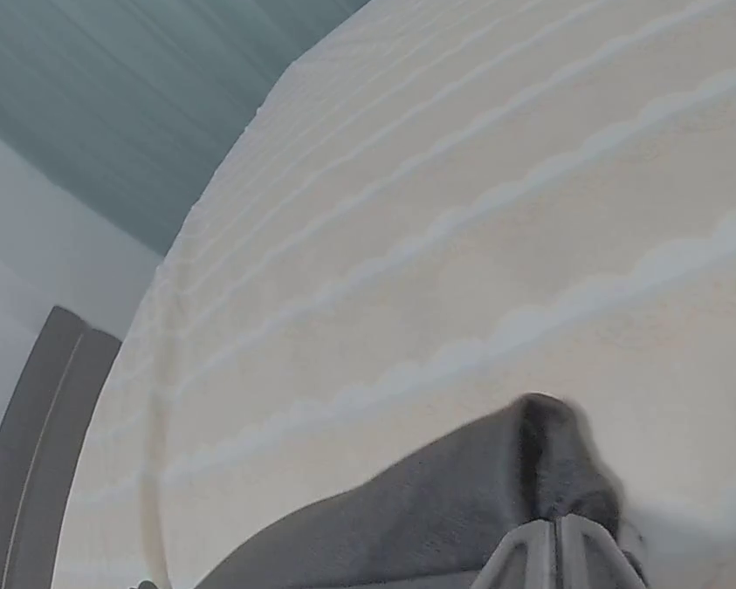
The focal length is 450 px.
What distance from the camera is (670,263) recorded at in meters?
0.116

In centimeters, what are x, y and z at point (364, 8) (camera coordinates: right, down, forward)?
(-5.1, -67.8, 101.3)

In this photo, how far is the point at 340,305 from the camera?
0.814 ft

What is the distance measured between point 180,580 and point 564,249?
27.1 cm

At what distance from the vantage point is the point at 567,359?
128 millimetres

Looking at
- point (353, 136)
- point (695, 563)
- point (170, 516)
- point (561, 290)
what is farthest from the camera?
point (353, 136)

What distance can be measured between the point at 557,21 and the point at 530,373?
25.9 cm

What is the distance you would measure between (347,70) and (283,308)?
449 millimetres

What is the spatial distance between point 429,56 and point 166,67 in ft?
5.102

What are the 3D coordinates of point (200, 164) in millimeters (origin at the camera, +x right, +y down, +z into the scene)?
(-716, -522, 1918)

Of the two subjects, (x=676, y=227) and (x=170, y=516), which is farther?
(x=170, y=516)

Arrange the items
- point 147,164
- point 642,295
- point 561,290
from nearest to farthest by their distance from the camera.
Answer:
point 642,295 → point 561,290 → point 147,164

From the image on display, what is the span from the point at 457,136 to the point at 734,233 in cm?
18.2

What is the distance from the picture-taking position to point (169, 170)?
194.5 cm

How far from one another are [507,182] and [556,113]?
48 mm

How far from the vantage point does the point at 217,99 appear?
1674 mm

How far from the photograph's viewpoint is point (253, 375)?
0.933 feet

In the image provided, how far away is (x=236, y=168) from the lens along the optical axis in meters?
0.768

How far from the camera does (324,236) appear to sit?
314 mm

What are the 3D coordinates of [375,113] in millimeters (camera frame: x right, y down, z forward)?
(1, -156, 391)

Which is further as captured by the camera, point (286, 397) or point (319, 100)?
point (319, 100)

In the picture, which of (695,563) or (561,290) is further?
(561,290)

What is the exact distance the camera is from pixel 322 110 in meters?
0.551
